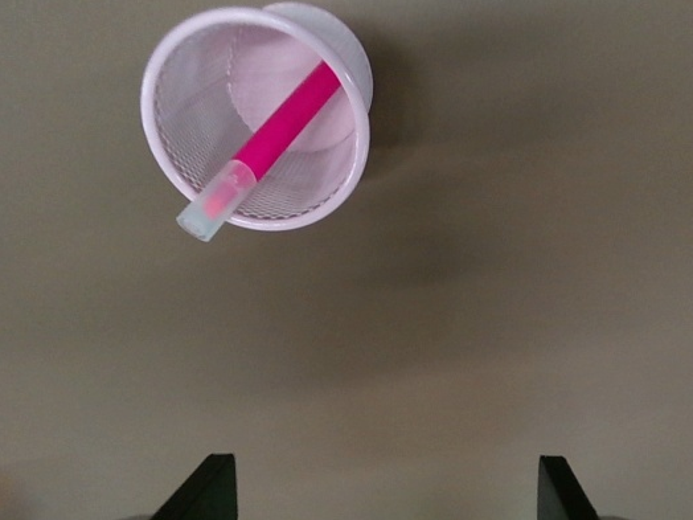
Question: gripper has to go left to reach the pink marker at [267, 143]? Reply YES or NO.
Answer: YES

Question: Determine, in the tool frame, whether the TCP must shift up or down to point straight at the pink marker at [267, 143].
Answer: up

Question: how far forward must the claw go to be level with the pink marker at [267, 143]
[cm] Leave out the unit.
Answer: 8.0

